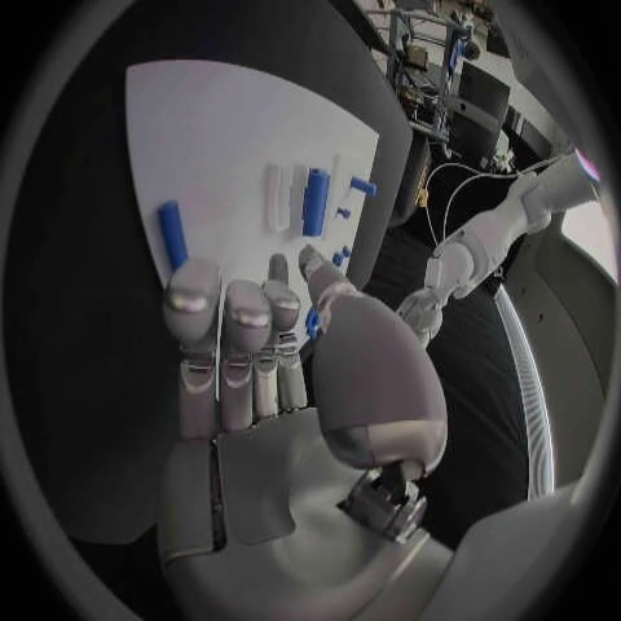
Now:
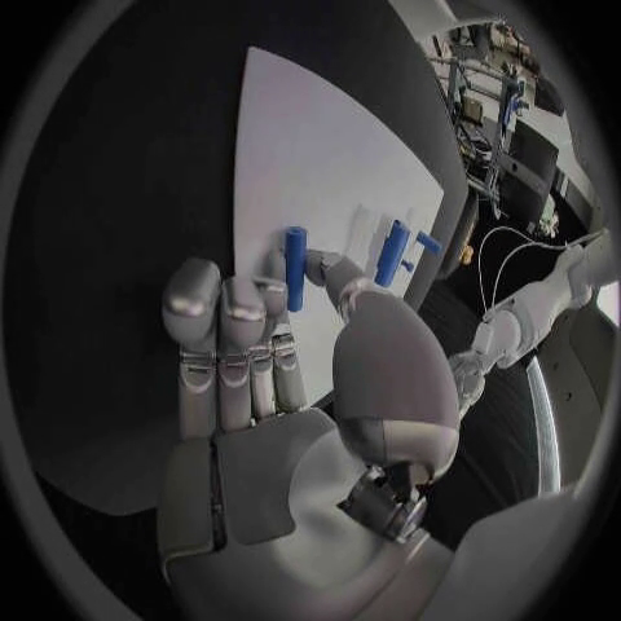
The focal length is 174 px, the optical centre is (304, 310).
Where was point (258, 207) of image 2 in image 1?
[160, 199]
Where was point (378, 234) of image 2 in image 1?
[296, 188]
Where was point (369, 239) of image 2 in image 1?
[289, 195]
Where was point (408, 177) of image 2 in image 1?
[326, 126]
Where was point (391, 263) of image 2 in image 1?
[316, 211]
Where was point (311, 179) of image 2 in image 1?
[208, 155]
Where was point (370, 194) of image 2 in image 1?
[280, 151]
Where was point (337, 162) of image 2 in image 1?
[233, 130]
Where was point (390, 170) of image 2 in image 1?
[300, 122]
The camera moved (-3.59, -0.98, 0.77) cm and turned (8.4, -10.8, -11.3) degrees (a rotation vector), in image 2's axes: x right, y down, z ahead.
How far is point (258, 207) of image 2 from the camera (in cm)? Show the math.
Same point in image 1: (160, 199)
Lens distortion: too large to triangulate
Estimated depth ≈ 9.7 cm
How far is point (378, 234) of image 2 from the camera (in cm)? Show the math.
Same point in image 1: (296, 188)
Lens distortion: too large to triangulate
Estimated depth ≈ 18.2 cm
